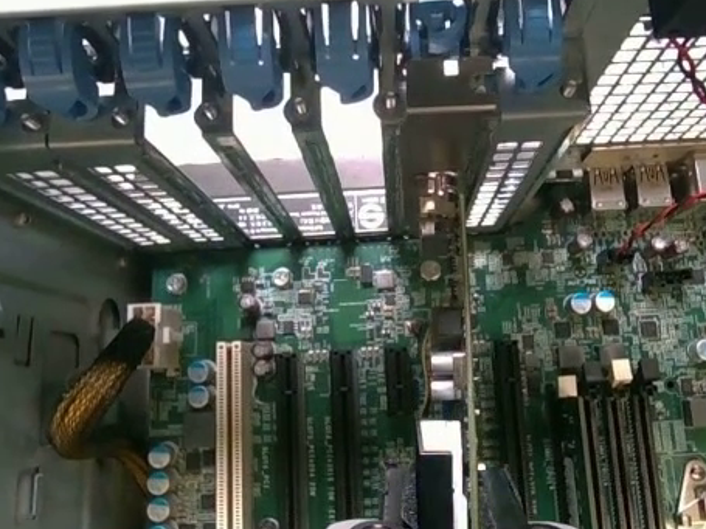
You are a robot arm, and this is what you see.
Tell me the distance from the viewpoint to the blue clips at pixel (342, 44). 0.125 m
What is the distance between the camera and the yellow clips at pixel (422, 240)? yellow clips not found
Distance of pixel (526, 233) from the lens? 0.239 m
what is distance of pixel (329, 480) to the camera 0.226 m
